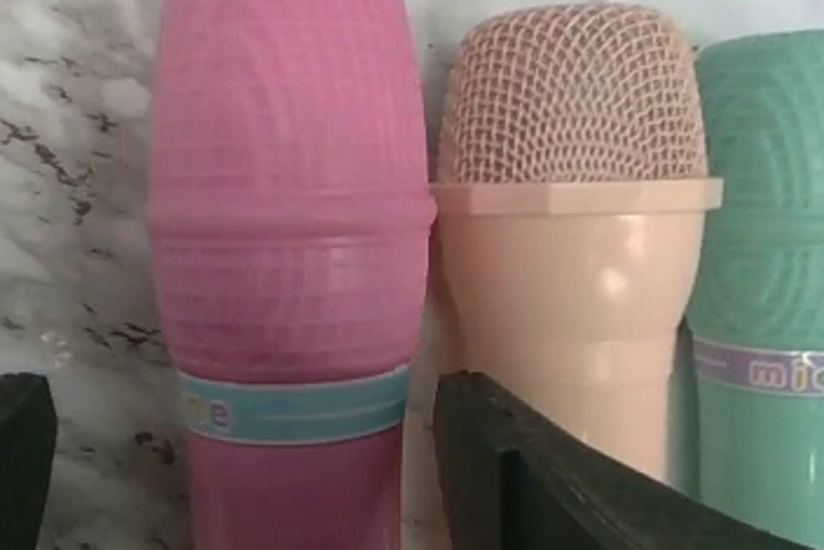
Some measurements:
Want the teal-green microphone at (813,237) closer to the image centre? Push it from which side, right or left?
Right
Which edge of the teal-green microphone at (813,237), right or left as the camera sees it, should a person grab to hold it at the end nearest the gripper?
Left
